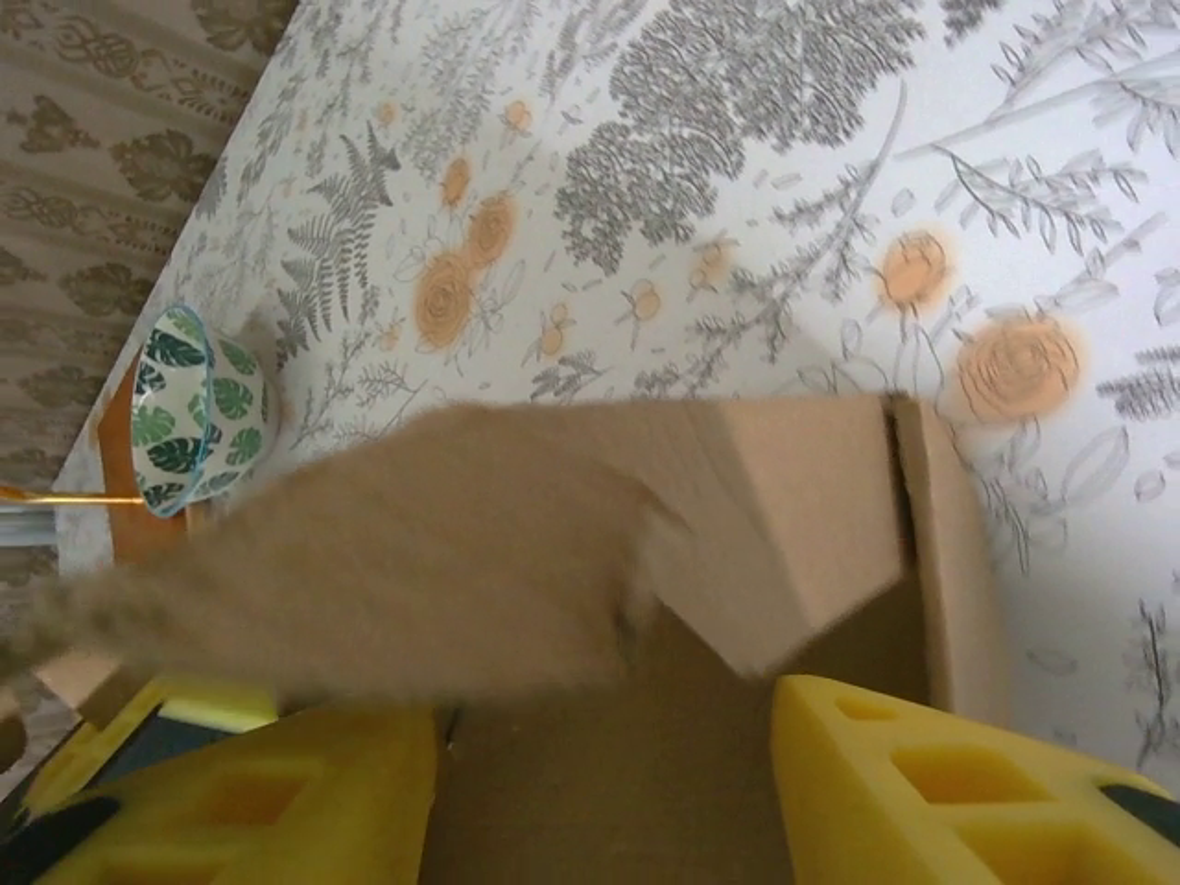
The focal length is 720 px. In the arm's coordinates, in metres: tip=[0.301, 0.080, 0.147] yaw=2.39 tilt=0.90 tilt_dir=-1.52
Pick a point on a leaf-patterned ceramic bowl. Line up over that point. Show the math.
Leaf-patterned ceramic bowl: pixel (218, 443)
Spot straight below the gripper: (935, 621)
Error right in the image ≈ -0.343 m
Error up in the image ≈ 0.078 m
Image right, in the arm's axes = (cos(yaw), sin(yaw)) = (cos(2.39), sin(2.39)) = (-0.731, 0.683)
Image up, in the arm's axes = (-sin(yaw), cos(yaw)) = (-0.683, -0.731)
Move = error right * image right + error up * image up = -0.343 * (-0.731, 0.683) + 0.078 * (-0.683, -0.731) = (0.197, -0.291) m
New position = tip + move = (0.301, 0.080) + (0.197, -0.291) = (0.498, -0.211) m
Length of the move = sqrt(0.197^2 + (-0.291)^2) = 0.351 m
Already lined up (within 0.02 m)? 0.351 >= 0.02, so no
